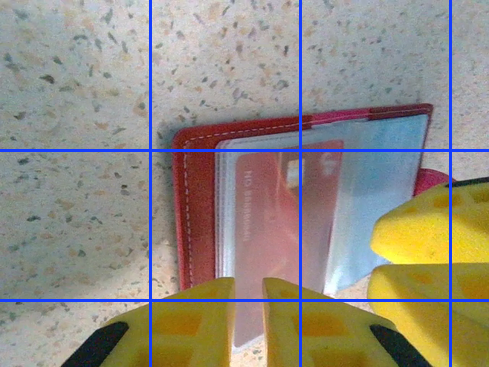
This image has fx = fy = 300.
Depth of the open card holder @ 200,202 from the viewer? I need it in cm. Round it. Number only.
10
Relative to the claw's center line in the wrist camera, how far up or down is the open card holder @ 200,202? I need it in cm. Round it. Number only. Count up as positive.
2
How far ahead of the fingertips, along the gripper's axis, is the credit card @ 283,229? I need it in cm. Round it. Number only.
3
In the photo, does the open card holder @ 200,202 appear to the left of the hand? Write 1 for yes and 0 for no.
1
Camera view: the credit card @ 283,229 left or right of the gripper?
right
